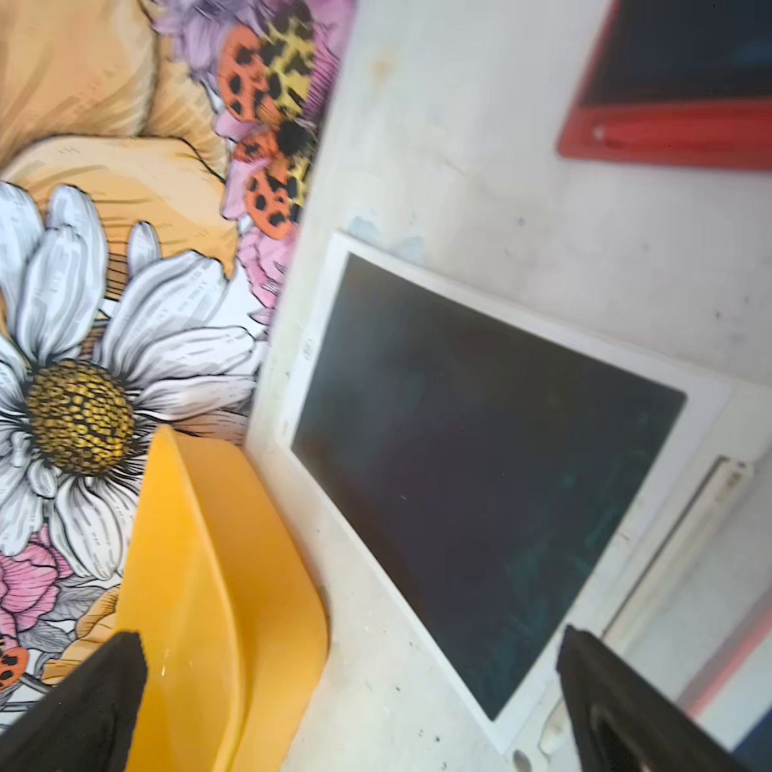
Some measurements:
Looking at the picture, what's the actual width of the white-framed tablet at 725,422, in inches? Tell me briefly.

It measures about 5.9 in.

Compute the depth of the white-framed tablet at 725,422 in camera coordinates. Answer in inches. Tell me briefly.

That's 5.0 in.

